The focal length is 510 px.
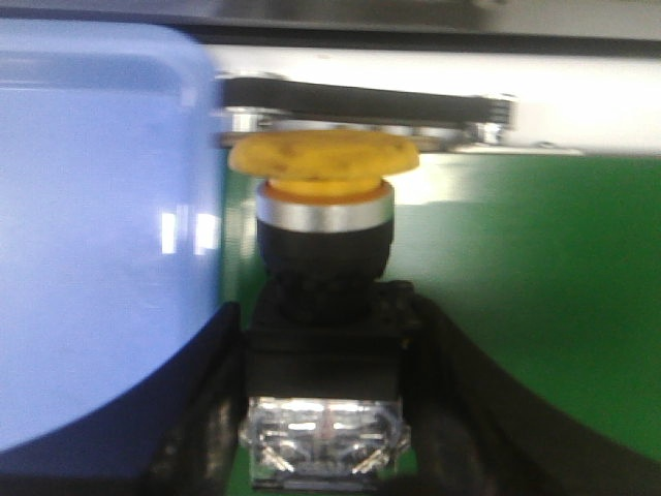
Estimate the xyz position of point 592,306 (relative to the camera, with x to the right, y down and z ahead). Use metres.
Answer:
(0.097, 0.030, 0.190)

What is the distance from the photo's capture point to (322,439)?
0.355 ft

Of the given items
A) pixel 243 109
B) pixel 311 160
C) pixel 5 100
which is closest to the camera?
pixel 311 160

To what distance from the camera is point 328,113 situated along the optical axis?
187 millimetres

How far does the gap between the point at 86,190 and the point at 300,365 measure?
7.34 inches

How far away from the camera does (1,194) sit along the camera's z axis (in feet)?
0.80

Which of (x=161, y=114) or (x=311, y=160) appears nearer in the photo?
(x=311, y=160)

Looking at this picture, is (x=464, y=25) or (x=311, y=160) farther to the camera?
(x=464, y=25)

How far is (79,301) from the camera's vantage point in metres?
0.25

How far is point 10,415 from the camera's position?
250mm

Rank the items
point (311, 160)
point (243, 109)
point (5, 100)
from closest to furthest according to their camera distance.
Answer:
point (311, 160) → point (243, 109) → point (5, 100)

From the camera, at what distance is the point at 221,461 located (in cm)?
9.5

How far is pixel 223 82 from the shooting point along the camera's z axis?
18.9 cm

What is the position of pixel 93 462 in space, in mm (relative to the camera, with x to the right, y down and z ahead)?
(-28, 28, 60)

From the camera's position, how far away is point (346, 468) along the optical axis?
10.9 cm

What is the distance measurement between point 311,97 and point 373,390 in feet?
0.38

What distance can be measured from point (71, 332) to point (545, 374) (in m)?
0.21

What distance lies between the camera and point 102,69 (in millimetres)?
226

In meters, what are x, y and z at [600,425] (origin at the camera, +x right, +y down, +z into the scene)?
(0.102, 0.076, 0.194)

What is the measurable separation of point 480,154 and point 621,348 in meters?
0.09

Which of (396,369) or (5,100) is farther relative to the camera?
(5,100)

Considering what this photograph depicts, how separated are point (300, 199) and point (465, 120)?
0.378ft

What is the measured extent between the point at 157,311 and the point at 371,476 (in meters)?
0.17
